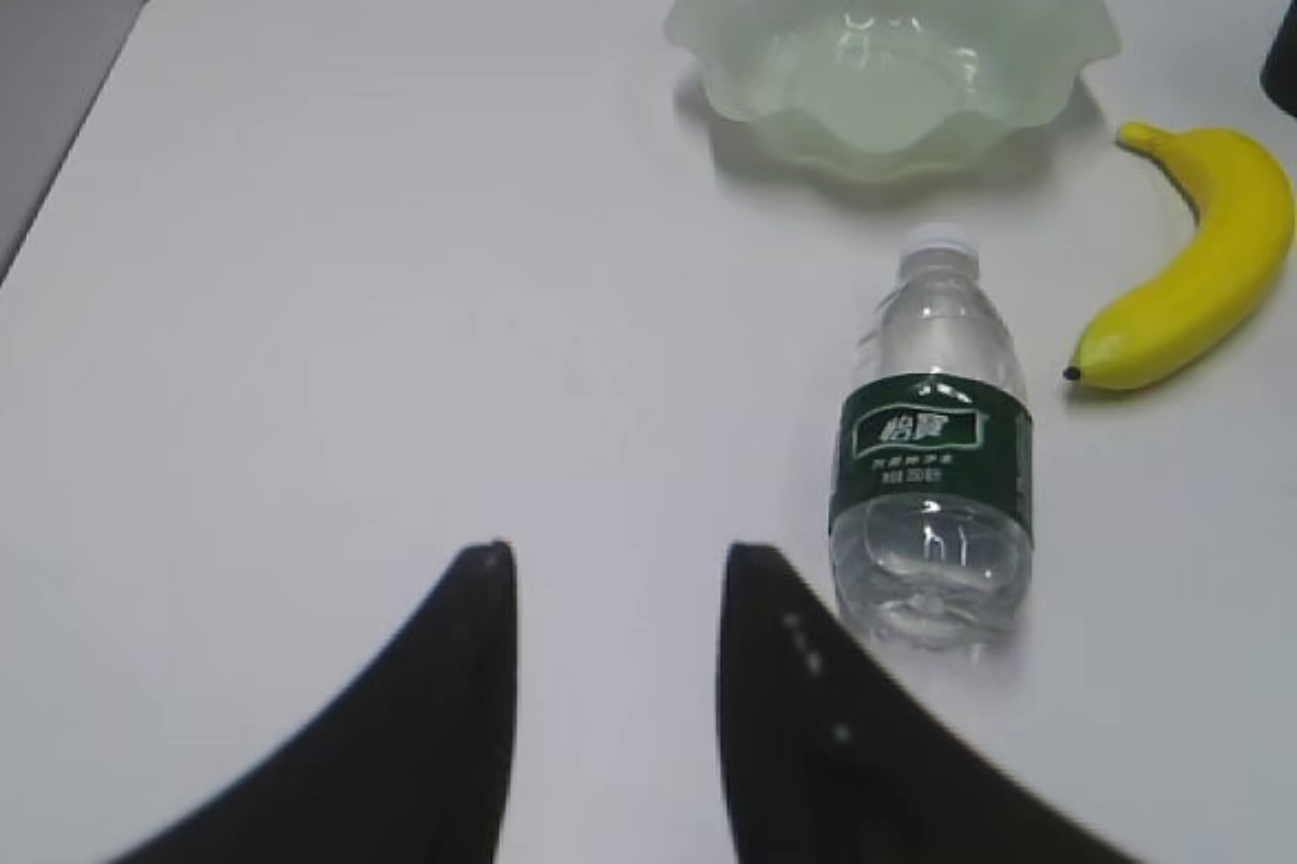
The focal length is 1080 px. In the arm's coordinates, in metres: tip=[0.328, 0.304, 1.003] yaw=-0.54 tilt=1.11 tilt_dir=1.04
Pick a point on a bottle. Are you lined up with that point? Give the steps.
Bottle: pixel (931, 502)
Going straight down, the gripper lands: below the picture
Error right in the picture ≈ 0.101 m
Error up in the picture ≈ 0.142 m
Picture right, in the arm's axes = (cos(yaw), sin(yaw)) = (cos(-0.54), sin(-0.54)) = (0.858, -0.514)
Picture up, in the arm's axes = (-sin(yaw), cos(yaw)) = (0.514, 0.858)
Move = error right · picture right + error up · picture up = 0.101 · (0.858, -0.514) + 0.142 · (0.514, 0.858) = (0.160, 0.070) m
New position = tip + move = (0.328, 0.304) + (0.160, 0.070) = (0.488, 0.374) m
Distance to move = √(0.160² + 0.070²) = 0.175 m
Lined up (within 0.02 m)? 0.175 ≥ 0.02, so no
